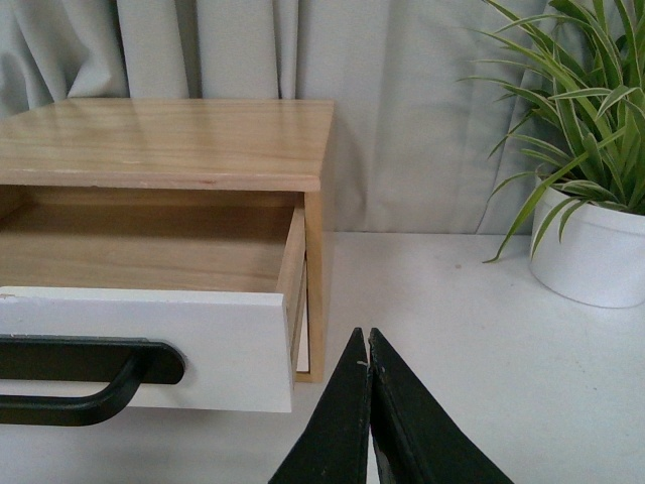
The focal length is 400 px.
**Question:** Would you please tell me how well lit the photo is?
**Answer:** The scene is evenly lit with soft light and is easy to see.

**Question:** Which is nearer to us in this shot, the point at (x=480, y=73) or the drawer at (x=202, y=339)?
**Answer:** The drawer at (x=202, y=339).

**Question:** If I'm looking through this camera, how far away is the point at (x=539, y=27) (inches)?
**Answer:** 18.0 in.

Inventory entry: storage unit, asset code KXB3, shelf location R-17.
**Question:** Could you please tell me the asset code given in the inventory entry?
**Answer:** The asset code is KXB3.

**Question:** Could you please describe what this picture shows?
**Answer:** A small wooden cabinet with an open, white-fronted drawer and a black handle sits on a white surface, with a potted green plant to the right, a pale curtain behind, and dark gripper fingers at the bottom.

